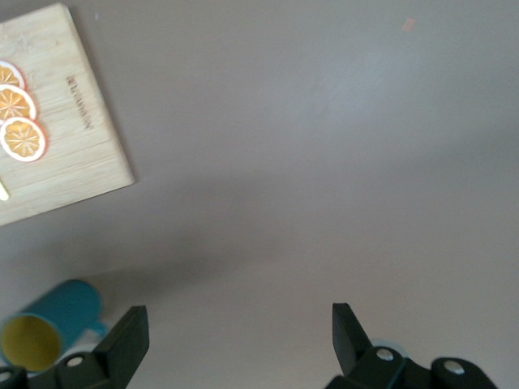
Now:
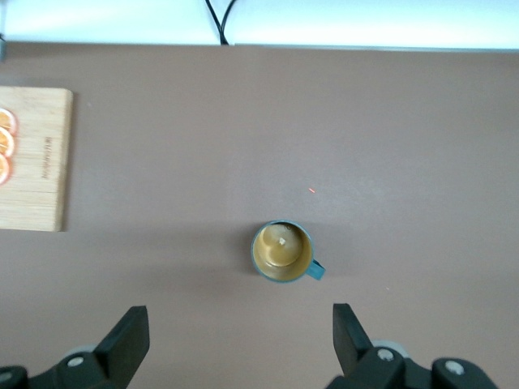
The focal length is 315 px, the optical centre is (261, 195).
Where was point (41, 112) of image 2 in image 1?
[44, 47]
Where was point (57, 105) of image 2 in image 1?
[60, 30]
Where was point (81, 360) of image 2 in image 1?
on the gripper
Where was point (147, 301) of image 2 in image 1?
[263, 221]
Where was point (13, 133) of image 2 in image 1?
[24, 87]
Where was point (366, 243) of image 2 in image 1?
[490, 62]
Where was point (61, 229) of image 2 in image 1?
[135, 180]
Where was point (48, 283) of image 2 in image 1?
[147, 243]
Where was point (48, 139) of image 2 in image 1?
[70, 80]
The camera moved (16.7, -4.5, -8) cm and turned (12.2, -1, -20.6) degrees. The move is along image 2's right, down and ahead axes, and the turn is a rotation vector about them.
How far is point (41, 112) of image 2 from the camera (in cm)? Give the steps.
In image 1: (44, 47)
Lens distortion: small
Without the rotation = (44, 47) rotated by (-12.2, 1, 20.6) degrees = (119, 65)
Disparity in x = 119 − 41 = 78 px
Pixels from centre = 119 − 261 = -142 px
Depth = (focal length × move right − pixels from centre × move ahead) ÷ disparity = (315 × 16.7 − (-142) × (-8)) ÷ 78 = (5260.5 − 1136) ÷ 78 = 4124.5 ÷ 78 = 52.9 cm
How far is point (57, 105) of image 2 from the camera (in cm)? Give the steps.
In image 1: (60, 30)
Lens distortion: small
Without the rotation = (60, 30) rotated by (-12.2, 1, 20.6) degrees = (139, 57)
Disparity in x = 139 − 57 = 82 px
Pixels from centre = 139 − 261 = -122 px
Depth = (focal length × move right − pixels from centre × move ahead) ÷ disparity = (315 × 16.7 − (-122) × (-8)) ÷ 82 = (5260.5 − 976) ÷ 82 = 4284.5 ÷ 82 = 52.2 cm
